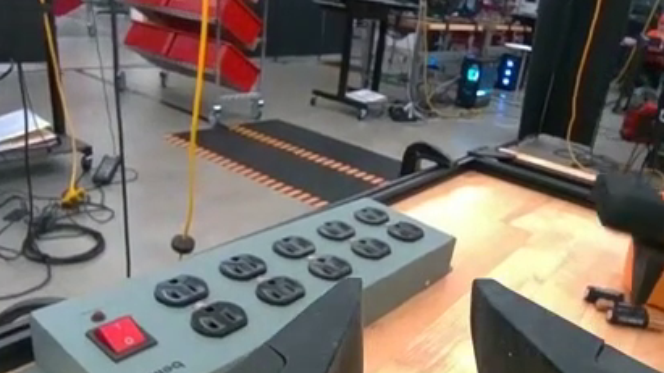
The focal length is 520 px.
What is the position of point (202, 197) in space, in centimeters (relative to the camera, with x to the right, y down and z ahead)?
(-62.1, 5.8, 260.9)

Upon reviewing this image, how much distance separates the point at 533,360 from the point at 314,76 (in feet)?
18.03

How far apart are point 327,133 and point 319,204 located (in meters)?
1.22

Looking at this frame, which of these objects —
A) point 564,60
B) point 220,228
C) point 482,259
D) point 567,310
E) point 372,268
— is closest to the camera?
point 372,268

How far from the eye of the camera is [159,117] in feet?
12.53

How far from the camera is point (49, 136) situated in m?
2.76

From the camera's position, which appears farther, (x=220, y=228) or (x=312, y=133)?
(x=312, y=133)

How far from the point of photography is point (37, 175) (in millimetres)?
2789

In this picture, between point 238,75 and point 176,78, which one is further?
point 176,78

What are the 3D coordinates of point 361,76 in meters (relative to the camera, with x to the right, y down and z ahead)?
(0.282, -1.016, 4.914)

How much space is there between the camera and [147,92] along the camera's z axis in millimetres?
4389

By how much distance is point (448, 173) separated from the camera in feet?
2.40

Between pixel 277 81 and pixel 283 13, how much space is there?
62.8 centimetres

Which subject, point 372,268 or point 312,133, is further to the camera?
point 312,133

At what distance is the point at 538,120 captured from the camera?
341.1 cm

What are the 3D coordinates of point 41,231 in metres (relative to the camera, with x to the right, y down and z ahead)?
(-1.208, 0.192, 2.279)

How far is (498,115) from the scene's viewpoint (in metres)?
4.81

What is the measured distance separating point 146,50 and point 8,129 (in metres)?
1.31

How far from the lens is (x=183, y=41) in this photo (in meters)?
3.73

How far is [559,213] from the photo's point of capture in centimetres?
66.4

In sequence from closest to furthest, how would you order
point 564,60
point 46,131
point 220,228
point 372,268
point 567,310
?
1. point 372,268
2. point 567,310
3. point 220,228
4. point 46,131
5. point 564,60

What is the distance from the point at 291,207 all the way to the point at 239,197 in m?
0.27

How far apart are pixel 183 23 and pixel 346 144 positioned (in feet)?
4.68
